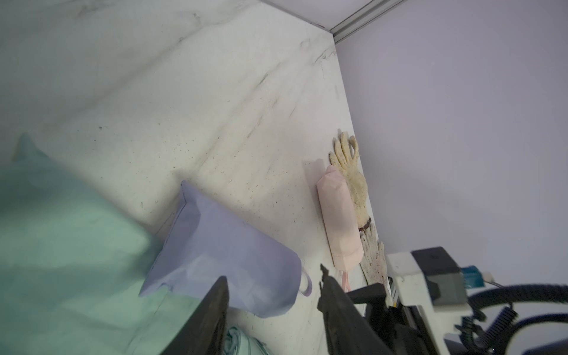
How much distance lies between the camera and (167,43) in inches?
7.88

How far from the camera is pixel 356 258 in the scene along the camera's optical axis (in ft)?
1.218

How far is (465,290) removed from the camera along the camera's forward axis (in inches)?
6.13

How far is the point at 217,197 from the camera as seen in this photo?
22.1cm

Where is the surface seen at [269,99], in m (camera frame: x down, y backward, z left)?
(-0.107, -0.302, 0.016)

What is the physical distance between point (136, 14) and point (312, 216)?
1.069 feet

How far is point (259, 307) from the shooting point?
0.210 meters

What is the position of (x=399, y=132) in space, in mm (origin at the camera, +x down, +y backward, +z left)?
(-104, -529, -319)

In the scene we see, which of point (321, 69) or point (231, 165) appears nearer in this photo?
point (231, 165)

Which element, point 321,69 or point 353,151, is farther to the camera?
point 353,151

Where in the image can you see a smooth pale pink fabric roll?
[337,222]

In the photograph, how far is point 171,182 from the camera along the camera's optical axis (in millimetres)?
188

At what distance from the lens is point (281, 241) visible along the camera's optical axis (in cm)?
28.7

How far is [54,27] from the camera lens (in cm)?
14.3

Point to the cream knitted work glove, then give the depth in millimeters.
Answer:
(350,172), 464 millimeters

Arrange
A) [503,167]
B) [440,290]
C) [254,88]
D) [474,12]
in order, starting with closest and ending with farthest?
[440,290]
[254,88]
[474,12]
[503,167]

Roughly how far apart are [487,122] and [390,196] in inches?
10.20

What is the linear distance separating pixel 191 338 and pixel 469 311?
0.212 metres

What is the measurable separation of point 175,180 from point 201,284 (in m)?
0.091
